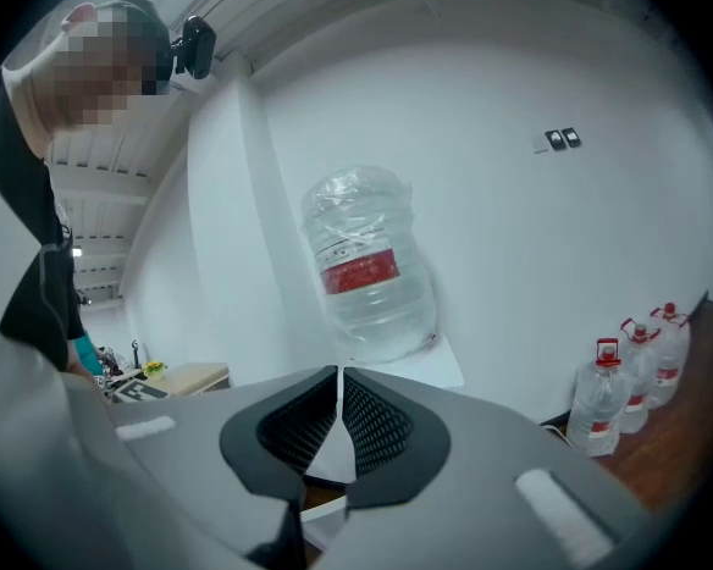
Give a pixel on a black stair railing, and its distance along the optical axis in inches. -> Not in view.
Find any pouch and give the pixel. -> Pouch not visible.
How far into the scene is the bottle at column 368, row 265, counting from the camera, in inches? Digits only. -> 14.8
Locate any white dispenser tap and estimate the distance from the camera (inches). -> No white dispenser tap visible.
